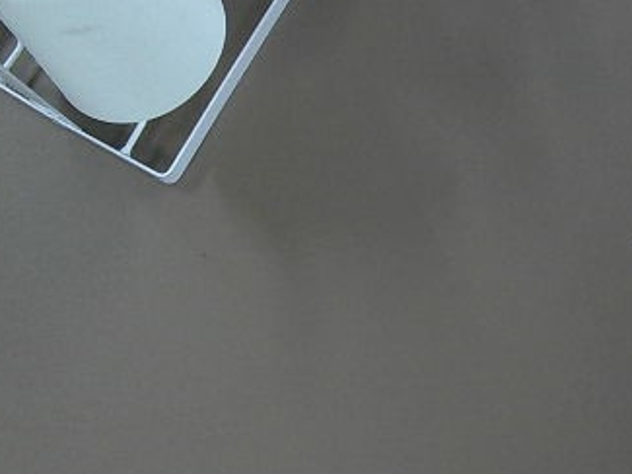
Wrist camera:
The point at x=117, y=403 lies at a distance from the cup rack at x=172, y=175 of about 11.2 cm.
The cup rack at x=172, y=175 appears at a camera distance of 44.6 cm.
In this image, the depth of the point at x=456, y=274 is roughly 42.5 cm.
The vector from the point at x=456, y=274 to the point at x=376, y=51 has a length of 12.0 cm.
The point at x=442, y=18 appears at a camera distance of 45.2 cm.
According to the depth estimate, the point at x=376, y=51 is 45.3 cm from the camera.
